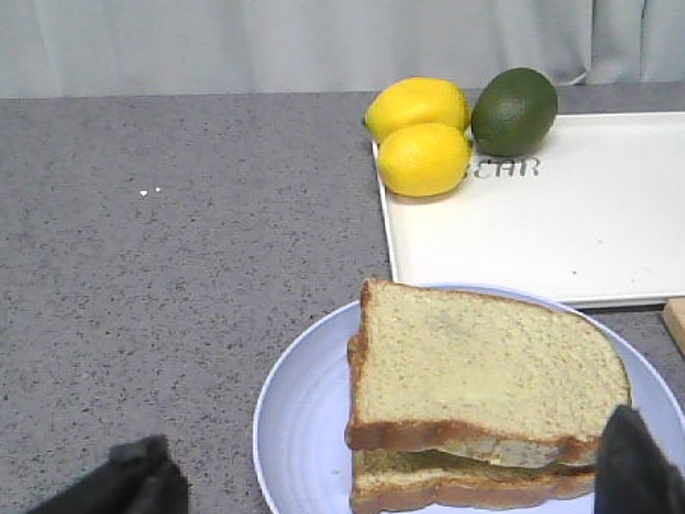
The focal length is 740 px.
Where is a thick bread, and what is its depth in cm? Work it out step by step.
Position in the image: (494, 379)
Edge pixels: (351, 363), (629, 393)
Span in pixels = sqrt((629 - 351)**2 + (393 - 363)**2) = 280 px
Physical span ~ 14.2 cm
Distance from the camera = focal length * physical span / span in pixels = 740 * 14.2 / 280 = 37.5 cm
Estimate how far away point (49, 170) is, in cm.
62.3
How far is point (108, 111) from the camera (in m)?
0.705
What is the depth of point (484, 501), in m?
0.373
